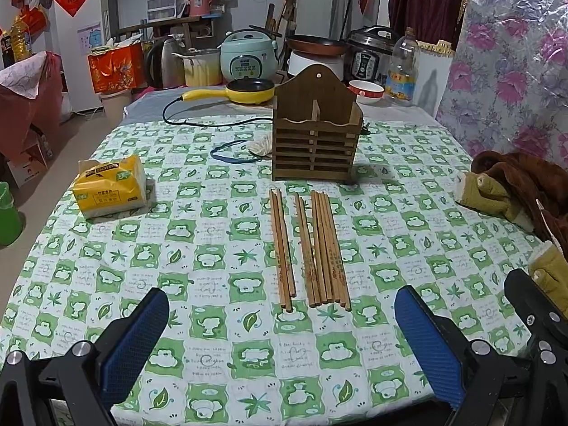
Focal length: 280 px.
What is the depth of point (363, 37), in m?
0.925
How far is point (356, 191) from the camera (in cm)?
47.9
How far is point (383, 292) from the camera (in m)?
0.329
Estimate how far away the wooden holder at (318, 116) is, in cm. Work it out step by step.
Real span ≈ 14.4 cm
Edges: (272, 121), (362, 124)
Span in pixels = sqrt((362 - 272)^2 + (124 - 121)^2) = 90 px
Distance = focal length * real span / span in pixels = 280 * 14.4 / 90 = 44.8 cm
